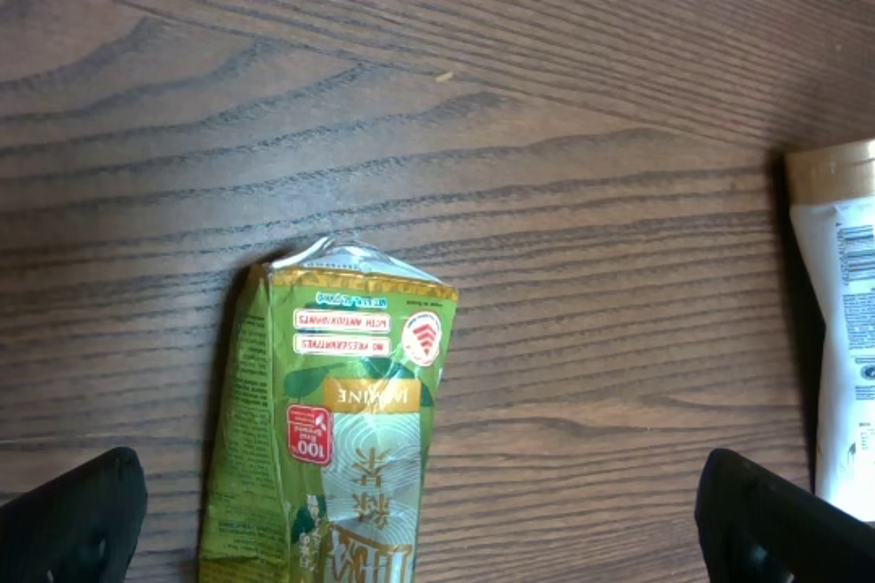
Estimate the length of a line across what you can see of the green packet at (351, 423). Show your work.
Actual span ≈ 5.8 cm
Opposite edges: (221, 403), (430, 436)
Apparent span = √((430 − 221)² + (436 − 403)²) = 212 px
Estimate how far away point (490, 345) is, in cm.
20.3
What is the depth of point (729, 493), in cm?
7.9
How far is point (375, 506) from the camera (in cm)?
13.3
